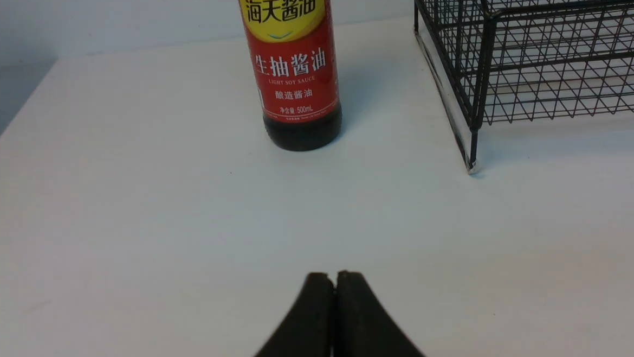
### Find the distance between the spot at pixel column 316, row 229 and the camera. A rough figure will do. Answer in a sentence.
I'd say 36 cm.

### Report the depth value at the spot at pixel column 499, row 171. A rough figure will do. Tell me briefly.
39 cm from the camera.

### Say how far the spot at pixel column 387, row 1 is from the spot at pixel column 503, row 100. A rough figure will do. Tell me briefly.
Just about 20 cm.

### Which is closer to where the photo was taken from, the spot at pixel column 503, row 100 or the spot at pixel column 387, row 1? Answer in a sentence.
The spot at pixel column 503, row 100 is nearer.

### please estimate depth for the spot at pixel column 296, row 106
A rough figure will do. Answer in a sentence.
It's about 39 cm away.

### Please identify which of the spot at pixel column 227, row 125 and the spot at pixel column 205, row 38 is nearest the camera. Tell me briefly.
Going with the spot at pixel column 227, row 125.

